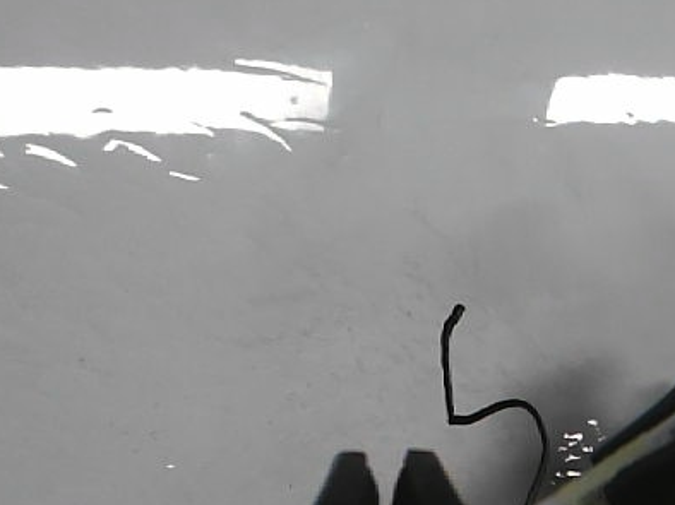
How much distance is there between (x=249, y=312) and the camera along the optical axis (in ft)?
0.979

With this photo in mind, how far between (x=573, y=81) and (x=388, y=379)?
189 mm

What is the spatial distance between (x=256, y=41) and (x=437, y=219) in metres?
0.100

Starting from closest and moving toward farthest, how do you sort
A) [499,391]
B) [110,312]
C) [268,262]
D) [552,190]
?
[110,312]
[268,262]
[499,391]
[552,190]

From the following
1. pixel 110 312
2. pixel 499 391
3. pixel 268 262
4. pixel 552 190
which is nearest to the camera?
pixel 110 312

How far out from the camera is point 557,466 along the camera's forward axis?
0.346 metres

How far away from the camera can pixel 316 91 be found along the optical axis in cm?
33.5

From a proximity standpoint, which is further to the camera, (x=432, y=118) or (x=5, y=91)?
(x=432, y=118)

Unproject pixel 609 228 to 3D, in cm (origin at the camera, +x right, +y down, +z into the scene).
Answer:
(13.0, -1.1, 39.7)

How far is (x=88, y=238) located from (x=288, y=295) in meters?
0.071

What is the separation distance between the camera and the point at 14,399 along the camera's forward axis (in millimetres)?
256

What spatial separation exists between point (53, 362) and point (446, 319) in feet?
0.490

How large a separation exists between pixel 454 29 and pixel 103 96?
165mm

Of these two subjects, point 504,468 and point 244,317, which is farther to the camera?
point 504,468

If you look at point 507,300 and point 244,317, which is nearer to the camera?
point 244,317

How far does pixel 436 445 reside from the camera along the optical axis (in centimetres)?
32.0

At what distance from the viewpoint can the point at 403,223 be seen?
0.339 metres

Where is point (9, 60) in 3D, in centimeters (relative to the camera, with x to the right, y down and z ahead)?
(-10.4, -6.1, 28.0)

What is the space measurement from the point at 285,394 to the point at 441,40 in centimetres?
17.6

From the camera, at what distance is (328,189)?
326 mm

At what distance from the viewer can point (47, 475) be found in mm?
256

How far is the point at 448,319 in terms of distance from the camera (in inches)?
13.27

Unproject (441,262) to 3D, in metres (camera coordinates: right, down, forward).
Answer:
(0.042, 0.004, 0.343)
